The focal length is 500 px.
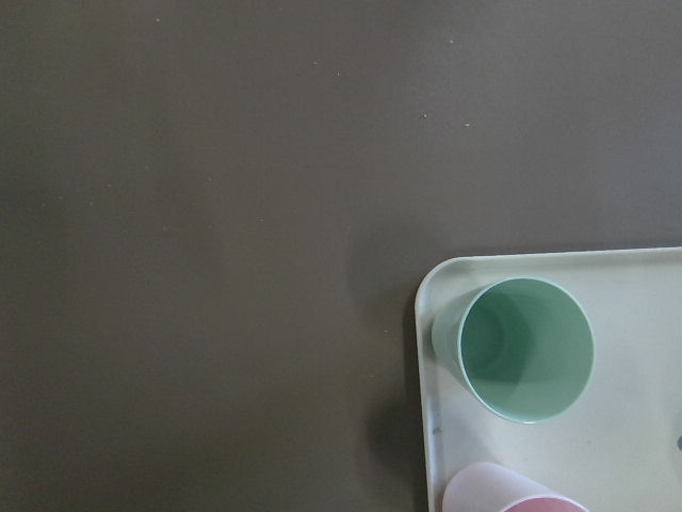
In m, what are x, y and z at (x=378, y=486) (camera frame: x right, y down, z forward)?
(0.025, 0.152, 0.330)

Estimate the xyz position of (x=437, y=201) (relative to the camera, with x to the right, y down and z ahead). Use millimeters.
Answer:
(67, -41, 349)

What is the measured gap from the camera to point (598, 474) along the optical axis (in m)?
0.346

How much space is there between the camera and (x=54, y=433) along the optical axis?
310 mm

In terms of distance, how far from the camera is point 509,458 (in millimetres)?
340

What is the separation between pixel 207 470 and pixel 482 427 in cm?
18.5

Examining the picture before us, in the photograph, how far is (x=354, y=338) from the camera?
1.100 feet

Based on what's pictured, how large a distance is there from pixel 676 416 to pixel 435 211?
22.9cm

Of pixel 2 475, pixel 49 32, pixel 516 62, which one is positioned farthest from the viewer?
pixel 516 62

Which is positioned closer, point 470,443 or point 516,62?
point 470,443

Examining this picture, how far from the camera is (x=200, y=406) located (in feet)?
1.052

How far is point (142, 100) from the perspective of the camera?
1.086ft

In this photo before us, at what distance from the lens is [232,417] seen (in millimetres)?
322

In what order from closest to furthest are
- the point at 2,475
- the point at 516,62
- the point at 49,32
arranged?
the point at 2,475
the point at 49,32
the point at 516,62

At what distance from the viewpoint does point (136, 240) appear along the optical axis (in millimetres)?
324

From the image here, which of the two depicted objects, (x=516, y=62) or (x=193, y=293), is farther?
(x=516, y=62)

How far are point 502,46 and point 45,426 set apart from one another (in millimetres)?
404

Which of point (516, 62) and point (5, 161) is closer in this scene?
point (5, 161)

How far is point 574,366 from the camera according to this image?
275 millimetres

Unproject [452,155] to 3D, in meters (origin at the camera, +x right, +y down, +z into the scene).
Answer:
(0.079, -0.074, 0.353)

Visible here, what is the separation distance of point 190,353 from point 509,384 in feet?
0.672

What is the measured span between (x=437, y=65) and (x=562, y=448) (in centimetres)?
28.4

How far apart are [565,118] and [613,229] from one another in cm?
8.9
